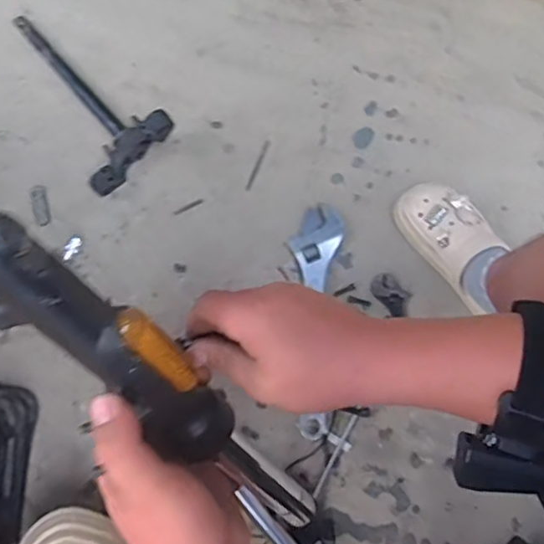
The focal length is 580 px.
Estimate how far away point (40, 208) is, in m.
0.954
